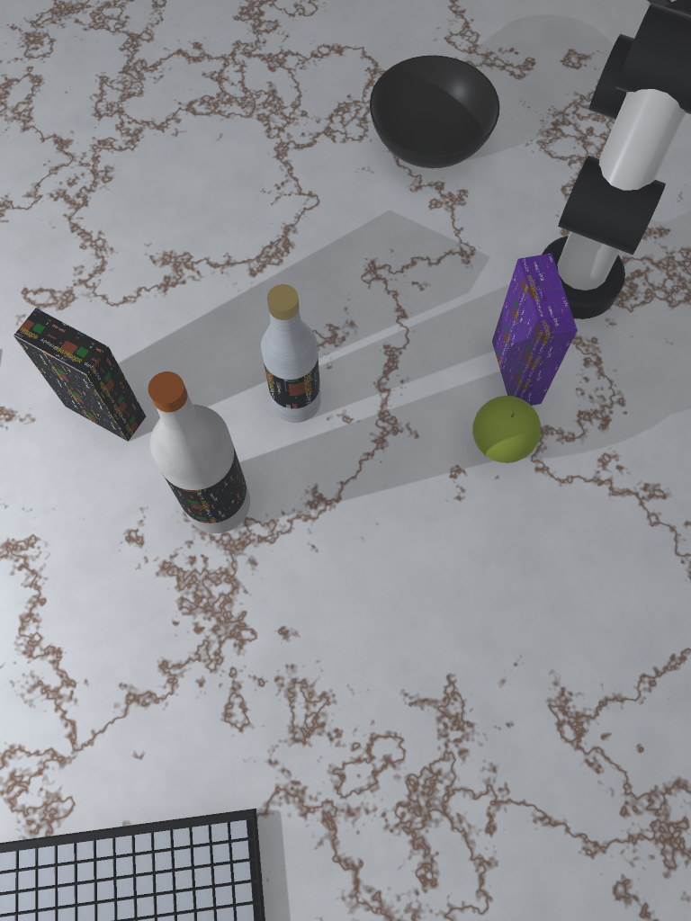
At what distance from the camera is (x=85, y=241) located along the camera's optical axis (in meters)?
1.128

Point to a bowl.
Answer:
(434,111)

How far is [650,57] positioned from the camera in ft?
2.751

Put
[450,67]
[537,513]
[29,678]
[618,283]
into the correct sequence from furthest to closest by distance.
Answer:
[450,67]
[618,283]
[537,513]
[29,678]

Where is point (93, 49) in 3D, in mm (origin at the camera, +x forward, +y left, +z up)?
(1248, 367, 597)

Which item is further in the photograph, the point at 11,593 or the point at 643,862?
the point at 11,593

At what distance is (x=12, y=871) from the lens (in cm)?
84.4

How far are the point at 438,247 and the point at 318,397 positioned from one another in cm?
27.6

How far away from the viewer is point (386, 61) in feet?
4.062

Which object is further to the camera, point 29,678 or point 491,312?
point 491,312

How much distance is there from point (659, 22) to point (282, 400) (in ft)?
1.764

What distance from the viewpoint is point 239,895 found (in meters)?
0.833

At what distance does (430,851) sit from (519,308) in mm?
570

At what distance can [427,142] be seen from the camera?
1180 mm

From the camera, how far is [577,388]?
41.26 inches

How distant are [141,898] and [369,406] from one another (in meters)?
0.578

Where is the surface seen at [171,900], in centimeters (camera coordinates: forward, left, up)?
(83.2, 16.9, -42.6)

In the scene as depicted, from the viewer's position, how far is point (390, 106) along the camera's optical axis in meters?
1.176
